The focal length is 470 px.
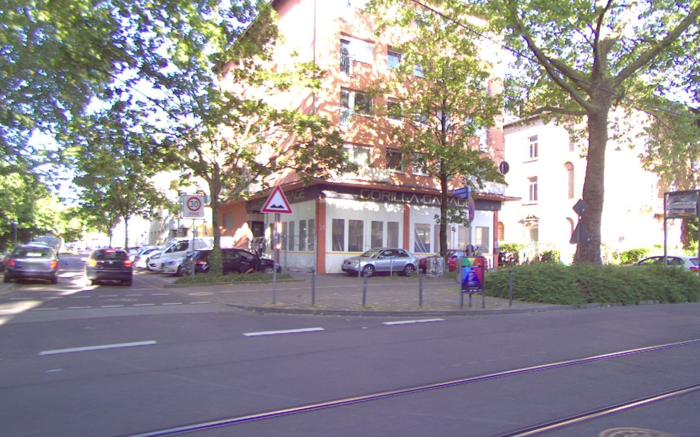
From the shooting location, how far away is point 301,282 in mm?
17823

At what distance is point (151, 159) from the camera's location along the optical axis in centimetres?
2149

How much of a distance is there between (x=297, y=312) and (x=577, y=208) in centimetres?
940

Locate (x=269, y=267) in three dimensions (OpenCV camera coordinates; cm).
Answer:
(-374, 221, 2173)

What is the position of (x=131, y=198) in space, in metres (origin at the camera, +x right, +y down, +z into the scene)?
(-18.95, -1.63, 40.83)

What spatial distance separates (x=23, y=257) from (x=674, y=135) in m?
27.2

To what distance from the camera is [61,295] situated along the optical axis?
12793mm

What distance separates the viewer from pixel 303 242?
2585 cm

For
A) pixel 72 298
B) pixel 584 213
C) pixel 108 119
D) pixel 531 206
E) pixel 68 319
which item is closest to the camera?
pixel 68 319

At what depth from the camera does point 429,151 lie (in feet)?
75.5

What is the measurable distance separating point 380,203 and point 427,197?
321cm

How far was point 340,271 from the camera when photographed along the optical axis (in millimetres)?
23627

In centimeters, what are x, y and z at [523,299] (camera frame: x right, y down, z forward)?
(488, 218, 1291)

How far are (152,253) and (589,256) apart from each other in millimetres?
21653

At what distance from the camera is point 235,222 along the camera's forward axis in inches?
1391

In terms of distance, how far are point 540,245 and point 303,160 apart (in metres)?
23.7

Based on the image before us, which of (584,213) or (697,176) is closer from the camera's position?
(584,213)

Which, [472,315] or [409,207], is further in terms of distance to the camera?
[409,207]

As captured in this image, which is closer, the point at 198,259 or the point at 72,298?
the point at 72,298

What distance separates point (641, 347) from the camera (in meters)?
7.24

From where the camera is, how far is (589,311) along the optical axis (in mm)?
11112

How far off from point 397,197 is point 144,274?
1402cm

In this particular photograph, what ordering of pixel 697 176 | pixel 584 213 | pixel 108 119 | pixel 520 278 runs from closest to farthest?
1. pixel 520 278
2. pixel 584 213
3. pixel 108 119
4. pixel 697 176
